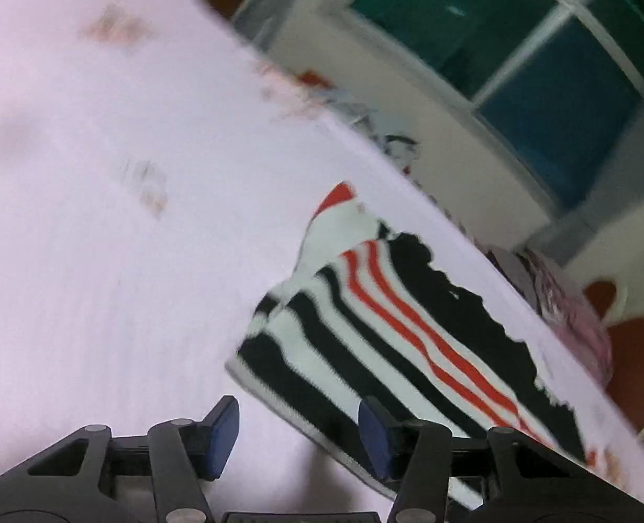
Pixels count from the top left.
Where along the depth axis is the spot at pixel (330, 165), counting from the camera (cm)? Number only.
41.3
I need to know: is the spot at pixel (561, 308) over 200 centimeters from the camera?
no
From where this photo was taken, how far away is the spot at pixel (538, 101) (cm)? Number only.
167.3
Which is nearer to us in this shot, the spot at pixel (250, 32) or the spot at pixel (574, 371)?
spot at pixel (574, 371)
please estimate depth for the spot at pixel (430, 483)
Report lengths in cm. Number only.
6.9
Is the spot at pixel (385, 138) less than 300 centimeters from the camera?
yes
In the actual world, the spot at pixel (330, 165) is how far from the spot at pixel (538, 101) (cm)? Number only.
182.8
